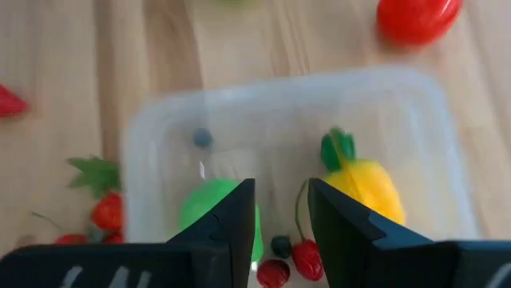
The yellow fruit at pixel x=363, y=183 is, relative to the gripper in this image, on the right.
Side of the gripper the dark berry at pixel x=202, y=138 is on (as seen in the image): left
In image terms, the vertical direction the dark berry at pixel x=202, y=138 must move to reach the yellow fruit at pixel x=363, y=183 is down.
